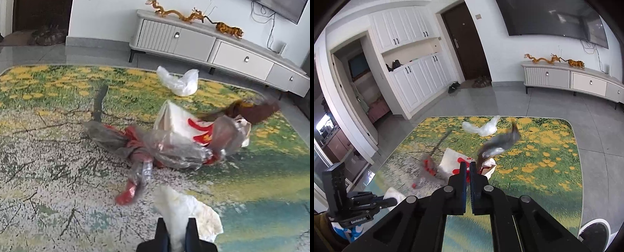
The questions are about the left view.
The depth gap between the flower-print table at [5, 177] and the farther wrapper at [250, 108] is 3.1 inches.
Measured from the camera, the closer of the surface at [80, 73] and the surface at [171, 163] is the surface at [171, 163].
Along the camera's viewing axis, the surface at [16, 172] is 6.9 inches out.
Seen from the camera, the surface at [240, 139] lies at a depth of 8.2 inches.
